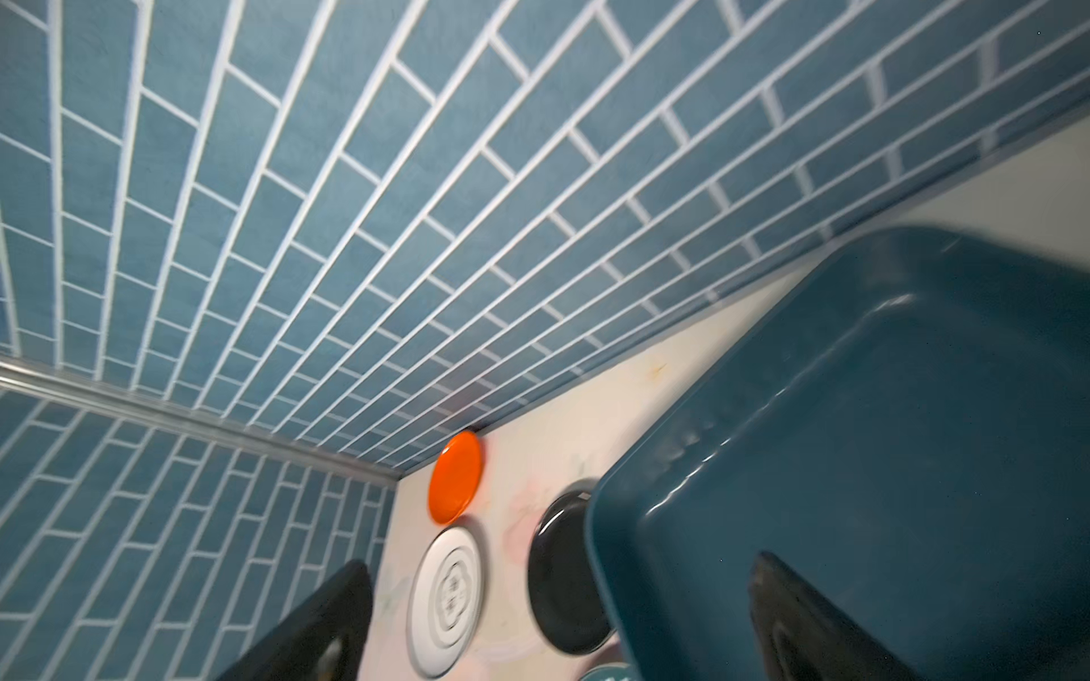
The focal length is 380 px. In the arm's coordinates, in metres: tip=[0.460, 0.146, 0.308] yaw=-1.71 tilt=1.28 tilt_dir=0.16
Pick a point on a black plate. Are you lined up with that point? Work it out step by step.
Black plate: at (565, 604)
Where the gripper would land if lowered straight down: (853, 643)
Gap right in the image: about -0.256 m
Gap up in the image: about 0.050 m
Image right, in the arm's axes = (cos(yaw), sin(yaw)) = (cos(-1.71), sin(-1.71)) = (-0.139, -0.990)
Image up, in the arm's axes = (-sin(yaw), cos(yaw)) = (0.990, -0.139)
Move = gap right * image right + gap up * image up = -0.256 * (-0.139, -0.990) + 0.050 * (0.990, -0.139) = (0.085, 0.246) m
Target = tip + move = (0.460, 0.146) + (0.085, 0.246) = (0.545, 0.392) m
Distance to move = sqrt(0.085^2 + 0.246^2) = 0.260 m
Lined up (within 0.02 m)? 0.260 >= 0.02, so no
